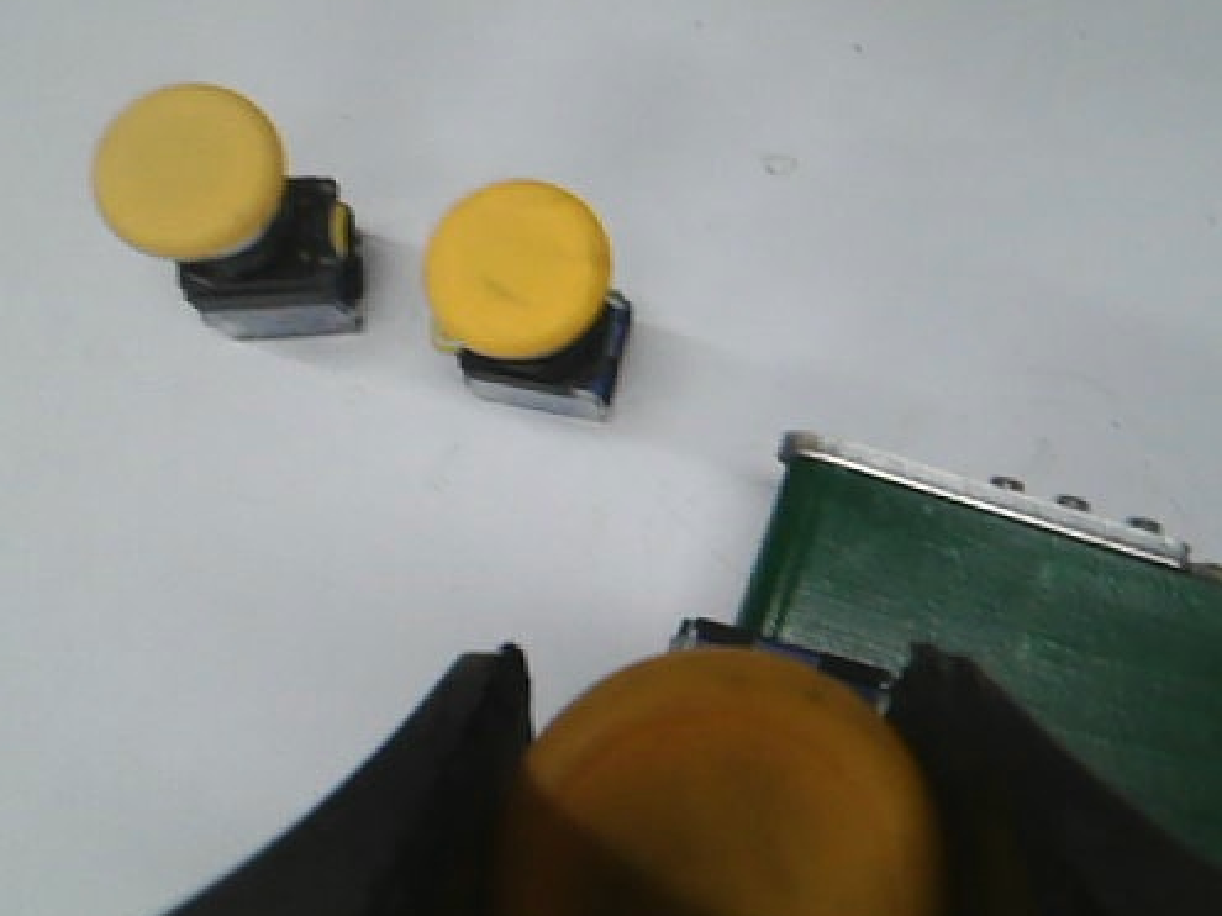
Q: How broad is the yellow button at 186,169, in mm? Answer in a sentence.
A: The width of the yellow button at 186,169 is 38 millimeters.
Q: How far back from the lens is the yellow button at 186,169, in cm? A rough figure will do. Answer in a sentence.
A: The yellow button at 186,169 appears at a camera distance of 25 centimeters.
